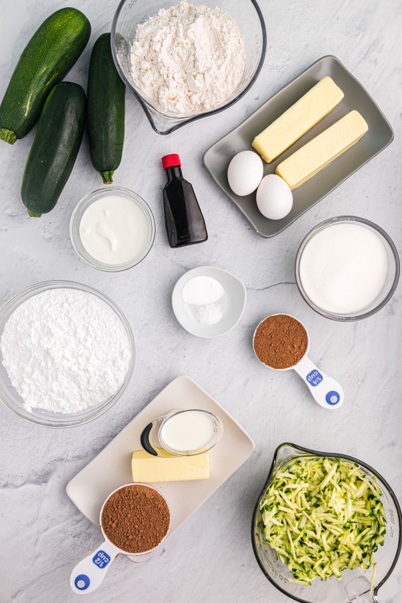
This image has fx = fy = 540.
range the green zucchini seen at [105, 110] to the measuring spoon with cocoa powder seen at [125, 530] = 18.8 inches
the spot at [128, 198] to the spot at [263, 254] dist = 7.1 inches
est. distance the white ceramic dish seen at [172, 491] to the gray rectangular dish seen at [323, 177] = 16.9 inches
